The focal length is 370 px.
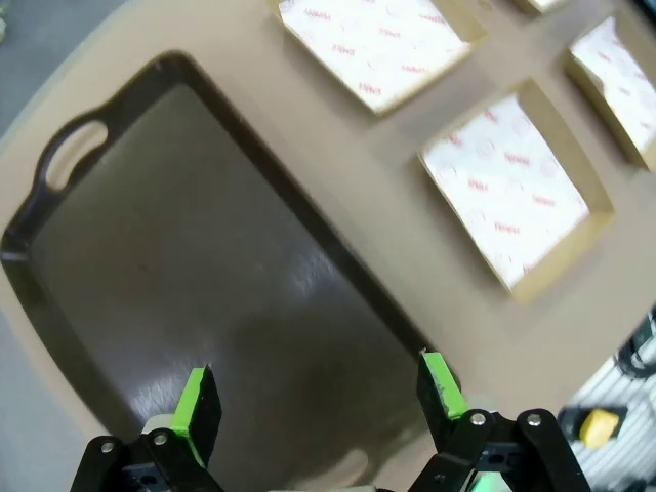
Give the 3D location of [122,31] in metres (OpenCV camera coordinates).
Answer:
(-0.213, -0.228, 0.295)

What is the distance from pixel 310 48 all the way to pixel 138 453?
30.4 cm

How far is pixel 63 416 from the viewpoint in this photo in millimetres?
307

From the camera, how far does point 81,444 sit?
12.13 inches

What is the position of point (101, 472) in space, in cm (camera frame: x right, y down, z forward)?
(-5.8, 5.7, 7.1)

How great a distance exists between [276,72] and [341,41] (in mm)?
63

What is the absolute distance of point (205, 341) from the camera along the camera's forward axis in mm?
293

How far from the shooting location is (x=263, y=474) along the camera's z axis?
11.71 inches

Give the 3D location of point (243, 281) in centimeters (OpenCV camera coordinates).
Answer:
(-6.7, 2.4, 29.1)

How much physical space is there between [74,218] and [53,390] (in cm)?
19.2

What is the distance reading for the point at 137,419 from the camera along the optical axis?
299 mm

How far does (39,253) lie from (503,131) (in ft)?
1.508

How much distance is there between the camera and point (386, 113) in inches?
11.34

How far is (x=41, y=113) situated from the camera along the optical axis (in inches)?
11.82

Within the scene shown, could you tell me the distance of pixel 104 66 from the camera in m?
0.296

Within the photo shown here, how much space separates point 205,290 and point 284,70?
19.7cm

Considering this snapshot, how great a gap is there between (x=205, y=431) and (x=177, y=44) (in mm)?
329

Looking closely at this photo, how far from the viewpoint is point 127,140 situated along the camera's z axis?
0.293m
